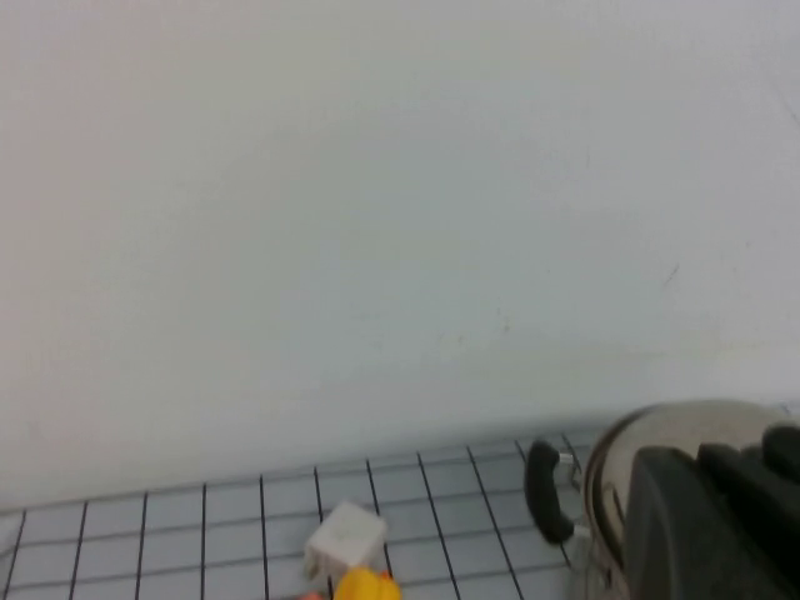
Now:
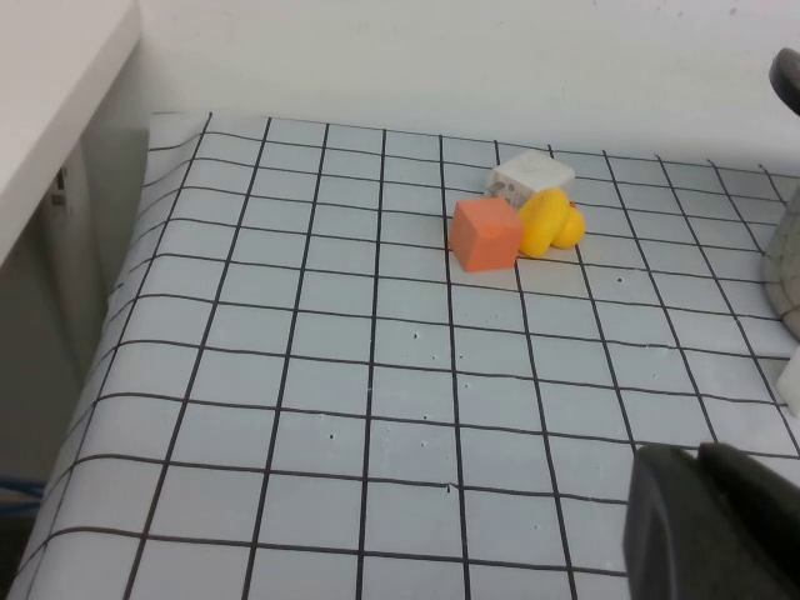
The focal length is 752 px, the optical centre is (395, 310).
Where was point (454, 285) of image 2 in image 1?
out of view
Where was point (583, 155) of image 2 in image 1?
[400, 469]
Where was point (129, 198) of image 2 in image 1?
out of view
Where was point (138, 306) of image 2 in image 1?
out of view
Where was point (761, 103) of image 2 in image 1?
[551, 387]
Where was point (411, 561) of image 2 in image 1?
out of view
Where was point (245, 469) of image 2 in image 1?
out of view
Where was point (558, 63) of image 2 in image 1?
[358, 396]
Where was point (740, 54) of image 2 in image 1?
[520, 358]
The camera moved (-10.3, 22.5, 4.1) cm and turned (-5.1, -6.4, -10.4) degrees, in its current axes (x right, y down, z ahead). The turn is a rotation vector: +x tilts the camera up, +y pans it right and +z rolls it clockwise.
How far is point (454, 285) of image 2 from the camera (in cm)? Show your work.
In image 1: out of view, so can't triangulate
Depth ≈ 49.5 cm
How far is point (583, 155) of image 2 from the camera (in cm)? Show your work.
In image 1: (400, 469)
Lens distortion: small
With the camera's turn undone = (400, 469) rotated by (5.1, 6.4, 10.4) degrees = (461, 407)
Disparity in y = 407 - 155 = 252 px
Pixels from centre = 407 - 310 = 97 px
Depth = (focal length * move down - pixels from centre * move ahead) / disparity = (752 * 22.5 - 97 * 4.1) / 252 = (16920 - 397.7) / 252 = 16522.3 / 252 = 65.6 cm
